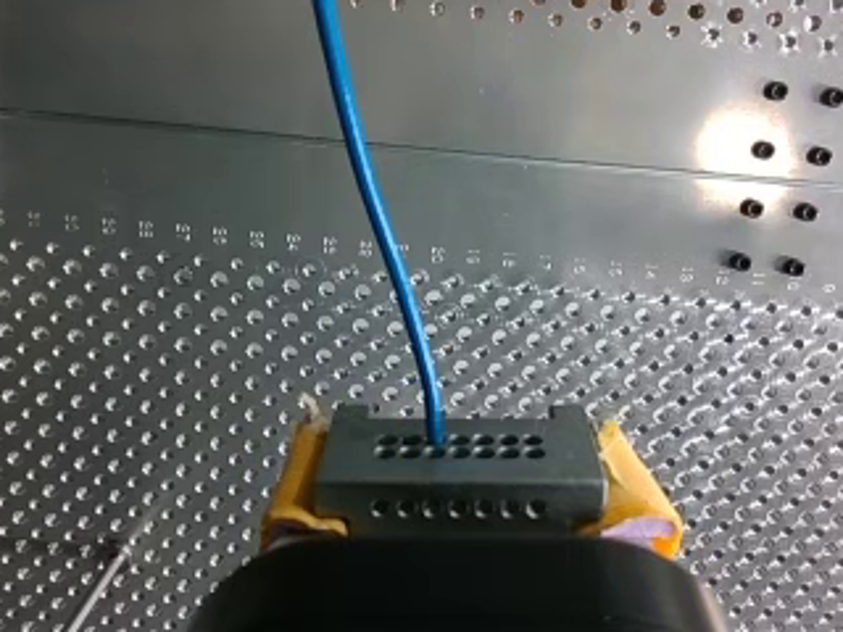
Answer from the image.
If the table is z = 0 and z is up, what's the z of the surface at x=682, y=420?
Relative to the table, the height of the surface at x=682, y=420 is 0 millimetres.
